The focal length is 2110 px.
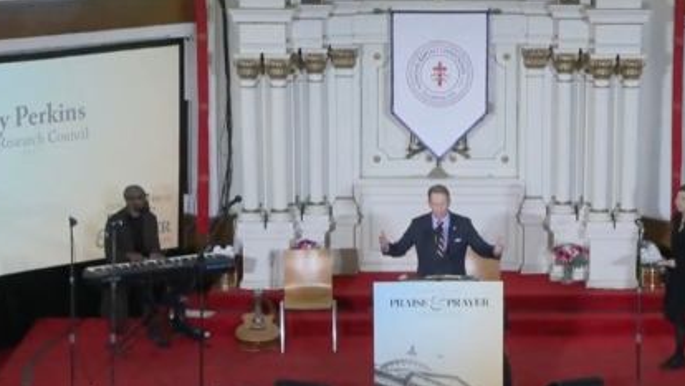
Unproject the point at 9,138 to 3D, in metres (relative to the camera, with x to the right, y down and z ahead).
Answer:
(-2.78, -0.45, 17.78)

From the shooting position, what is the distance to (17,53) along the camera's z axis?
17.7m

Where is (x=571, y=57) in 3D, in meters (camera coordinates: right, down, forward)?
(1.97, -1.17, 18.14)

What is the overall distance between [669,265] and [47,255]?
5444 millimetres

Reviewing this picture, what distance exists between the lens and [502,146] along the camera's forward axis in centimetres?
1853

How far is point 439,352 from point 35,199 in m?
4.69

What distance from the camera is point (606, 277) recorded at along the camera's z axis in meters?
18.1

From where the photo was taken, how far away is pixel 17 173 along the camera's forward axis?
58.7 ft

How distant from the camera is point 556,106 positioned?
60.5 feet

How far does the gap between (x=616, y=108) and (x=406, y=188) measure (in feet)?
6.42

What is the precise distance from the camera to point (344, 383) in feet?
53.2

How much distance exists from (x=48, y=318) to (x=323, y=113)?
2.96 metres

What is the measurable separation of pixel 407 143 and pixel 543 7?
1678 millimetres

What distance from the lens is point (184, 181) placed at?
18.9 metres

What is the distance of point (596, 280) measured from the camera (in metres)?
18.0

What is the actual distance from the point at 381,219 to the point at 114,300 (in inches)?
108

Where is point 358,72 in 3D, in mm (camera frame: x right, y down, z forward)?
(138, -1053, 18445)

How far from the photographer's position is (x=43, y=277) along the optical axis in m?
18.3
